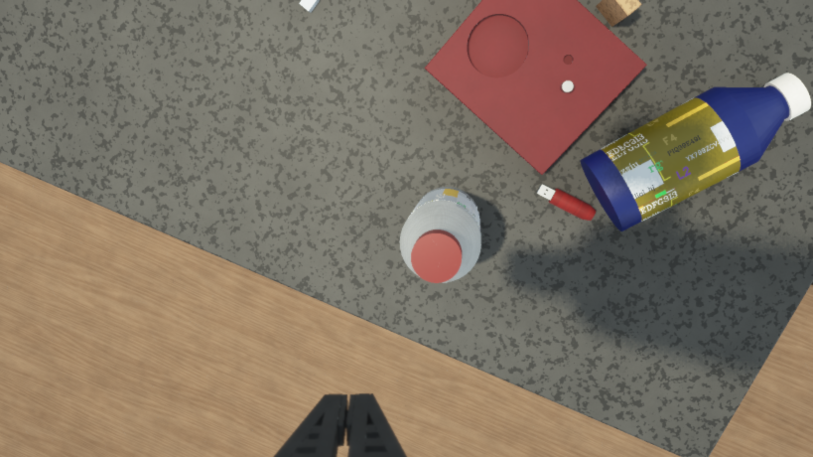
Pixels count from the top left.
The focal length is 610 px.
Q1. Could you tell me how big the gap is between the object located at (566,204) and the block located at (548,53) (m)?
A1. 0.01

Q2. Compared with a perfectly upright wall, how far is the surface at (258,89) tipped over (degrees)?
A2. 90

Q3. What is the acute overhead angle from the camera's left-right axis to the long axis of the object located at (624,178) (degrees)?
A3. 30

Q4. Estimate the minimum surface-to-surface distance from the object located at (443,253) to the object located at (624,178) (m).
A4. 0.09

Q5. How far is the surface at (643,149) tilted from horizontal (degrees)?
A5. 40

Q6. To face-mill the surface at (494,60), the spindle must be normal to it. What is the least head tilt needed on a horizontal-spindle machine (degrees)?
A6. 90

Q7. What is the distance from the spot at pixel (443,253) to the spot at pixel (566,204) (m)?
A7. 0.16

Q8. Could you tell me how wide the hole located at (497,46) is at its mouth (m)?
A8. 0.04

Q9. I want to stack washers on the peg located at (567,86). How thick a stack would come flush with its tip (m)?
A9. 0.01

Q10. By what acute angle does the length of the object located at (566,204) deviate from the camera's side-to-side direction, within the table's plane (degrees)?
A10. 27

